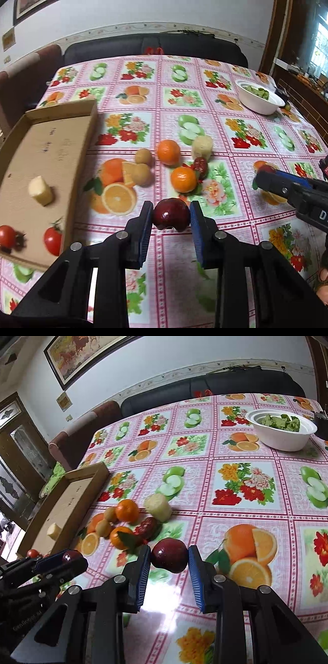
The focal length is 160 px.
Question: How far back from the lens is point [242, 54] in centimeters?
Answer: 113.3

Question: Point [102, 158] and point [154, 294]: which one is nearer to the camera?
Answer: point [154, 294]

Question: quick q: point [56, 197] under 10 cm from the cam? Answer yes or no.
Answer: no

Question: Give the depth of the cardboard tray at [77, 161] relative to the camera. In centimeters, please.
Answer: 17.7

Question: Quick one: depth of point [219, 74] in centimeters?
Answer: 43.7

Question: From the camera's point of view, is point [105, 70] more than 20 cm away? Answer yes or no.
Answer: yes

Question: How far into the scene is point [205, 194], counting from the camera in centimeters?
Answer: 20.2

